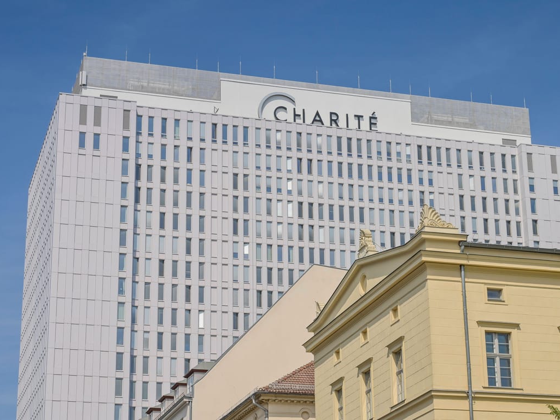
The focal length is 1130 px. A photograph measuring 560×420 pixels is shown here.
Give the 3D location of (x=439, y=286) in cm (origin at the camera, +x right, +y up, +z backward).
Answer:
(562, -271, -3959)

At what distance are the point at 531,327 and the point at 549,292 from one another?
1.71 m

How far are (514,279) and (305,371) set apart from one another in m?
19.3

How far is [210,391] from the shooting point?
64334 millimetres

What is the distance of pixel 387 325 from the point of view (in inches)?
1691

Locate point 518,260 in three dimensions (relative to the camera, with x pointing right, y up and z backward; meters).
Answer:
(8.66, -1.84, -40.72)

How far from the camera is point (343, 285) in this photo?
1870 inches

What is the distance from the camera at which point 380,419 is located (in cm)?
4262

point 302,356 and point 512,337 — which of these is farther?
point 302,356

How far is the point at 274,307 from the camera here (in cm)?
6408

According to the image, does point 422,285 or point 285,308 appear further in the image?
point 285,308

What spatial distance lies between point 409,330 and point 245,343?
2442 cm

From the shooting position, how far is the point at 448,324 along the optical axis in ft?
128

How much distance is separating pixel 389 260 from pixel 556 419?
9.80 metres

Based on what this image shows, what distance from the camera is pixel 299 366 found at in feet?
206

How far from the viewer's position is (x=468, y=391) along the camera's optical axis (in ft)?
125

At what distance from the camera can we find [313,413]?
5451 centimetres

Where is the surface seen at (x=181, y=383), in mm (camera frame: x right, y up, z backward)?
(-6055, -10621, -69248)

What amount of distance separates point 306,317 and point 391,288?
22.0 m

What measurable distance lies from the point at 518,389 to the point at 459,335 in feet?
9.00

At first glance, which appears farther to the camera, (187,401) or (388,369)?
(187,401)
